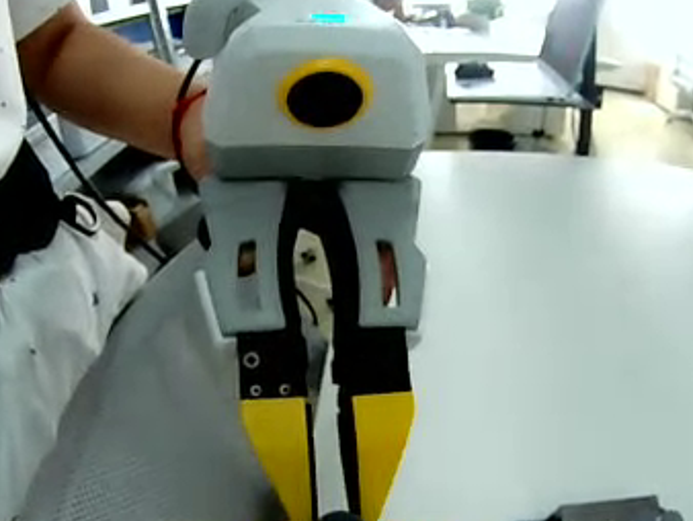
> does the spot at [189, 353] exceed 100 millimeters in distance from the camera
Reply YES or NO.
YES
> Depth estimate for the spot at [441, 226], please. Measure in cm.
Close to 58 centimeters.
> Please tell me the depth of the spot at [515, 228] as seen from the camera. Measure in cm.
Roughly 56 centimeters from the viewpoint.
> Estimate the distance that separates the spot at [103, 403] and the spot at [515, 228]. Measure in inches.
Straight line: 20 inches.
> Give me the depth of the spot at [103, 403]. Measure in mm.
Roughly 239 millimeters.
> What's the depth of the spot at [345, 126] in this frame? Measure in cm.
Depth: 14 centimeters.
